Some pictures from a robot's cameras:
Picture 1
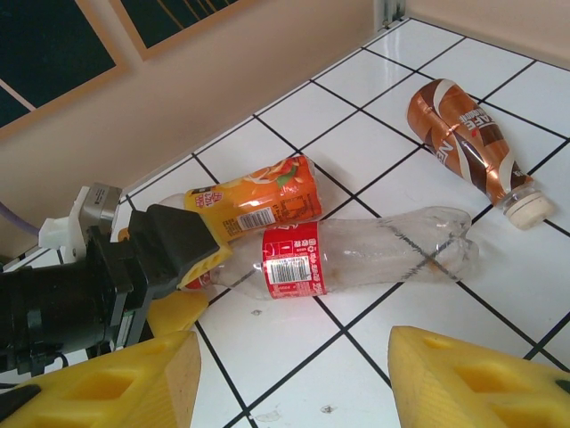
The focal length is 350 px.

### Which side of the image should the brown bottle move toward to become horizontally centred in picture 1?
left

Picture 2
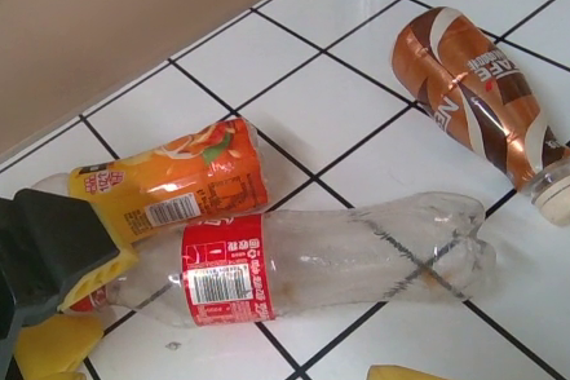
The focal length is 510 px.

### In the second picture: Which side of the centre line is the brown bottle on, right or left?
right

